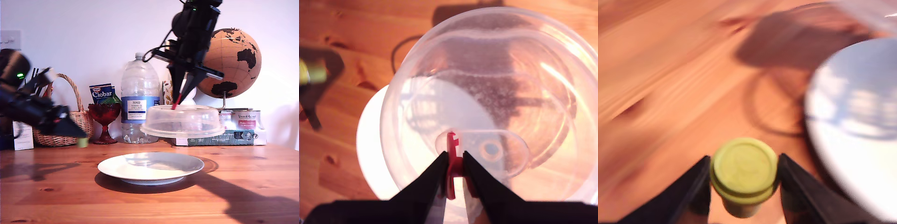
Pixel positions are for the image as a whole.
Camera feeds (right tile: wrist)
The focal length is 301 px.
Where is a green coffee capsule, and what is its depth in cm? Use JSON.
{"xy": [743, 172], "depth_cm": 12.2}
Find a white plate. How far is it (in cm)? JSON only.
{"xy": [879, 134], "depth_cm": 22.6}
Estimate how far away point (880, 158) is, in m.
0.211
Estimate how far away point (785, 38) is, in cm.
31.2
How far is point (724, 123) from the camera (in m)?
0.236
